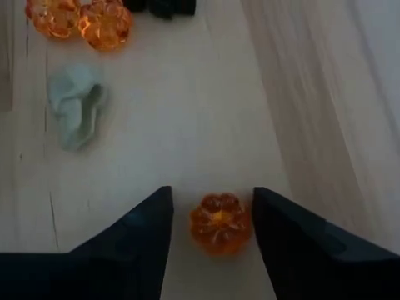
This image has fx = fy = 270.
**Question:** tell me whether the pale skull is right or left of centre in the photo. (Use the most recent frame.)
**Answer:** left

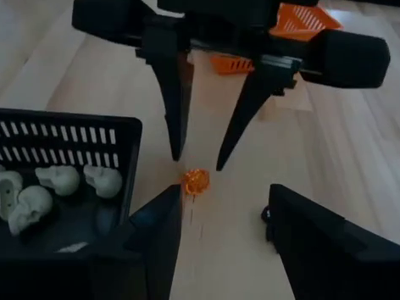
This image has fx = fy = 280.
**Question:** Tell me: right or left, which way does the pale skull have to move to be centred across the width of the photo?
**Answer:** right

